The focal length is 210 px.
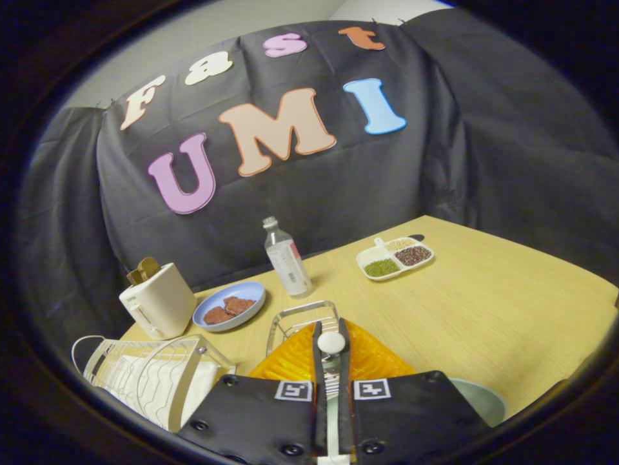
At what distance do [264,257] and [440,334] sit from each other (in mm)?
614

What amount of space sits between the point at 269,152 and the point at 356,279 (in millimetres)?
511

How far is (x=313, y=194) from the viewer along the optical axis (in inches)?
25.77

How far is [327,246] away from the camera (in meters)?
0.695

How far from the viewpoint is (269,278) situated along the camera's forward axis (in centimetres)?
55.3

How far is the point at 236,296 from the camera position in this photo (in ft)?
1.552

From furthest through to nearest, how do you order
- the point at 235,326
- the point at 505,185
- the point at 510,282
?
the point at 505,185, the point at 235,326, the point at 510,282

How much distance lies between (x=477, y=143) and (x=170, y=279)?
3.645 feet

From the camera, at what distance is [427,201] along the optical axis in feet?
2.110

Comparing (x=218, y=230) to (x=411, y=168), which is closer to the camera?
(x=411, y=168)

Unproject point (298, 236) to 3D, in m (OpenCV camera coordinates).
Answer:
(-0.037, 0.013, 0.692)

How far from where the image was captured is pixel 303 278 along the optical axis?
400 millimetres

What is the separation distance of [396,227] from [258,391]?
626mm

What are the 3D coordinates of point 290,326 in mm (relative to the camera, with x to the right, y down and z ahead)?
(-36, 180, 324)

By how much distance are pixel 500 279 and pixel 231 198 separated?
74.7cm

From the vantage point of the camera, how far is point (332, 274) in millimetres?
465

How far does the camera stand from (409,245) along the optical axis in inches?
17.11

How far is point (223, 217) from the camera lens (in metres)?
0.686

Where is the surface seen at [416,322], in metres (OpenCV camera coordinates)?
(0.144, 0.142, 0.239)

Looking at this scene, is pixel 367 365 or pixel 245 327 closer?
pixel 367 365

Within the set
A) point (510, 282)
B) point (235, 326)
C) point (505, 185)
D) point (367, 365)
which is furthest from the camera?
point (505, 185)

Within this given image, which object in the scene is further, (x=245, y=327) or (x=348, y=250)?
(x=348, y=250)

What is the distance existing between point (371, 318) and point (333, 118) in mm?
650
